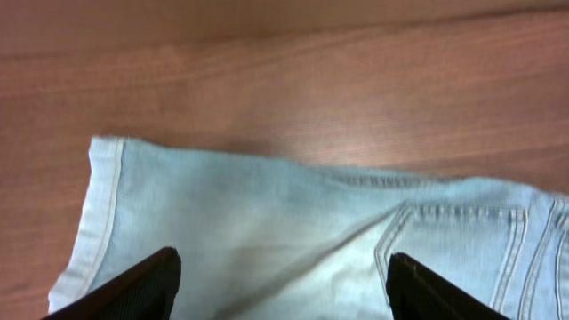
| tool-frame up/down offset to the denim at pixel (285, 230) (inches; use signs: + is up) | -5 |
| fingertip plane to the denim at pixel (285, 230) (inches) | 7 |
